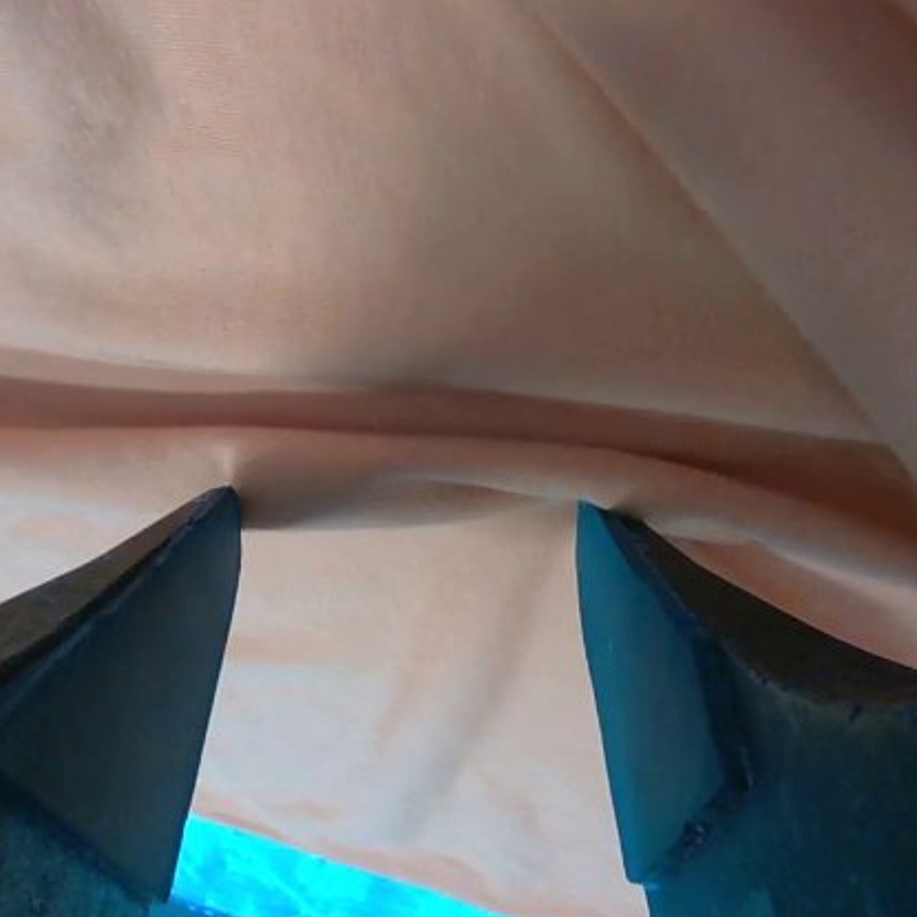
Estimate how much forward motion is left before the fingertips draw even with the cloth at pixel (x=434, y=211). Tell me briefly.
About 0.4 inches.

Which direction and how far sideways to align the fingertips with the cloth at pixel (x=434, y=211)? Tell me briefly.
Roughly 0.2 inches to the right.

